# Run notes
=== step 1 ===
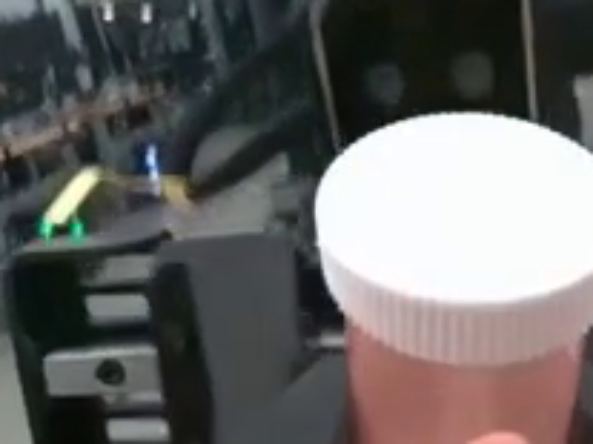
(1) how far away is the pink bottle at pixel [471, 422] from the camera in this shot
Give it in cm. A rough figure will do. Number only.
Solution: 8
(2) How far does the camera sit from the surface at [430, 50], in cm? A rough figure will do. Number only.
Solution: 19
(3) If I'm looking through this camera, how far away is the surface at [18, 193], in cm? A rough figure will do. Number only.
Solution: 498
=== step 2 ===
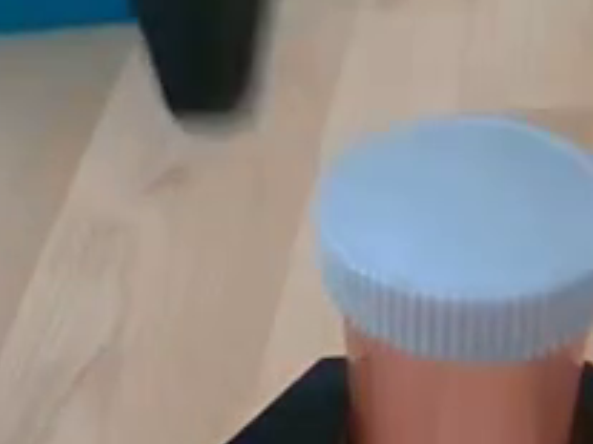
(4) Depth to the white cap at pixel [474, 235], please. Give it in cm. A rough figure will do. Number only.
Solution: 7
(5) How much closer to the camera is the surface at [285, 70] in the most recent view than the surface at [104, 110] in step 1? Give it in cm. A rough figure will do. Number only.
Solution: 499
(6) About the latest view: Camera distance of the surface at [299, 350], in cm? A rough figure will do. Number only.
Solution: 29
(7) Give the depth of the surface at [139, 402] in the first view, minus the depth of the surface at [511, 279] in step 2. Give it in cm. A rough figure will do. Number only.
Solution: 13
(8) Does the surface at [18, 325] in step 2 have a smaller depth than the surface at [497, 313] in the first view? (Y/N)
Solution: N.
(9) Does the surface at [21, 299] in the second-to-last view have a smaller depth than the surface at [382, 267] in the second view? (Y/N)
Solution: N.
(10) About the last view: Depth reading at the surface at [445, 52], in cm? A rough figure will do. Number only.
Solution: 34
